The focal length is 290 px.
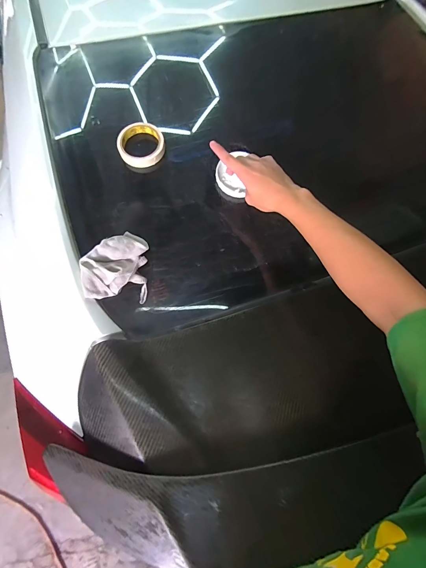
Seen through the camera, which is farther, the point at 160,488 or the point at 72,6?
the point at 72,6

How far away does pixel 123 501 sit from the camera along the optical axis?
0.406 metres

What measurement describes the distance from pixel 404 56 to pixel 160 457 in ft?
4.721

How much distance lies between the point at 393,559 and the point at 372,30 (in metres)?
1.532

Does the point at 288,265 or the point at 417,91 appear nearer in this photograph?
the point at 288,265

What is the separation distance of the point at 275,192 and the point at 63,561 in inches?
56.96

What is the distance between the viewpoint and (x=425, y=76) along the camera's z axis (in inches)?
38.88

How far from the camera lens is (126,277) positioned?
0.522 m

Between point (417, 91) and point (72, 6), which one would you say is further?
point (72, 6)

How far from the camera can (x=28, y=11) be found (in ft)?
2.443

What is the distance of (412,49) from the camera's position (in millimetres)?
994

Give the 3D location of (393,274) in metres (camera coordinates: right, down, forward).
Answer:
(0.223, -0.012, 0.361)

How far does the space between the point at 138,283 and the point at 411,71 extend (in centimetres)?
123.0

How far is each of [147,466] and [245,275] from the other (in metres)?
0.355

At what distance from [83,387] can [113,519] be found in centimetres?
19.2

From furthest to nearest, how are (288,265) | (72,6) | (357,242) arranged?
(72,6)
(288,265)
(357,242)

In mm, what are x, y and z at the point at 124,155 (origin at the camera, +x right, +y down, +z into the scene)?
(-179, -259, 589)

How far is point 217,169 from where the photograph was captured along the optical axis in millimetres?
590

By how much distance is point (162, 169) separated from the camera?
59.6 cm

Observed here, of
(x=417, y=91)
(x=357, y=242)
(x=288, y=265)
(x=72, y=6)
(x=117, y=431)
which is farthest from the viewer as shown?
(x=72, y=6)

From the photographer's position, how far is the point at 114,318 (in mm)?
527

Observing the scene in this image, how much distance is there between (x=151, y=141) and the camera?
62.1cm

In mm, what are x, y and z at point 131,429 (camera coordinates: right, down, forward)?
(-126, 225, 450)
